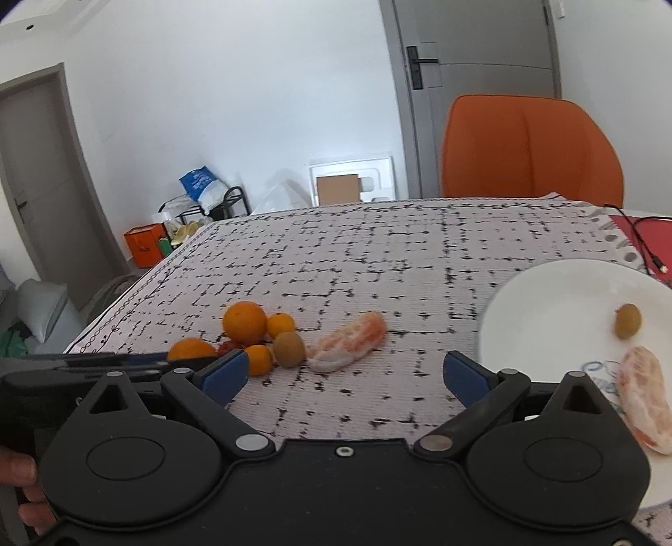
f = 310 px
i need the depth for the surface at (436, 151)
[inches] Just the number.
58.4
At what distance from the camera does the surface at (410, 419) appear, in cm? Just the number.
17.6
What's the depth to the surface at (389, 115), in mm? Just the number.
1445
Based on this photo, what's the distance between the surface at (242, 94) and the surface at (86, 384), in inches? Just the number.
73.7
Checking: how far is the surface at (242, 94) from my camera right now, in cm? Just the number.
152.5
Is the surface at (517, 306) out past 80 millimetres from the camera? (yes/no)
yes
